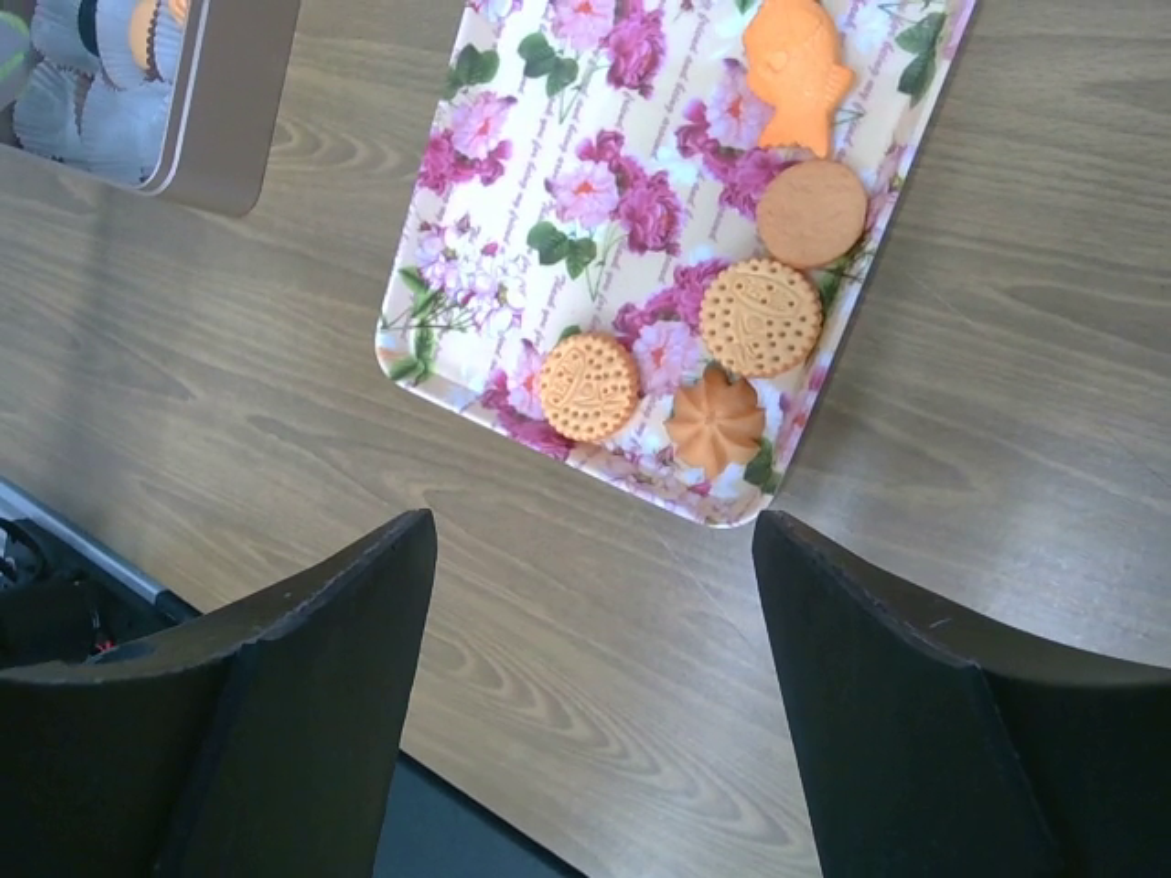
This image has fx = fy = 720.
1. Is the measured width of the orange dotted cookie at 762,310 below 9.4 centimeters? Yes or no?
yes
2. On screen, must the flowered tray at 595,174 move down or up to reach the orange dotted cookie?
down
